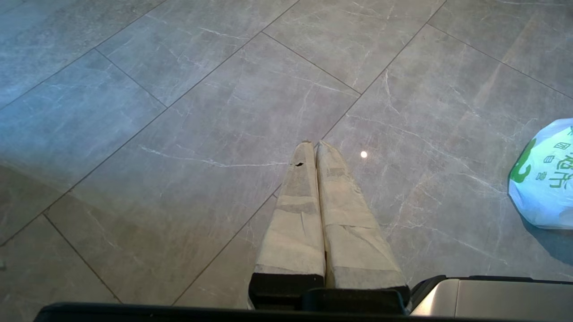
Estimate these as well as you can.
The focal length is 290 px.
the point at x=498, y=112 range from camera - 86 cm
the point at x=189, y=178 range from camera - 76 cm
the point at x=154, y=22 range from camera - 101 cm
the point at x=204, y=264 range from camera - 67 cm
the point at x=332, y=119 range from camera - 85 cm
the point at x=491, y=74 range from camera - 92 cm
